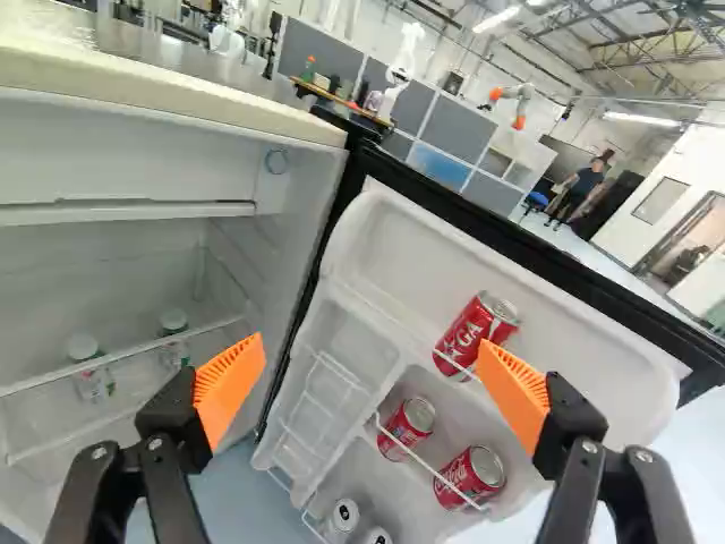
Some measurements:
Q: does the thin white rail at pixel [435, 475] sit further than 20 centimetres away from the lens
Write 1 for yes and 0 for no.
A: 1
Q: Range to the spot at pixel [197, 450]?
A: approximately 11.2 centimetres
Q: Which of the spot at pixel [638, 249] and the spot at pixel [213, 509] is at the greater distance from the camera?
A: the spot at pixel [638, 249]
Q: i need the depth for the spot at pixel [347, 239]
A: approximately 32.8 centimetres
Q: Depth reading at the spot at pixel [548, 340]?
A: approximately 30.8 centimetres
Q: What distance separates the spot at pixel [666, 73] from the camera?
A: approximately 526.4 centimetres
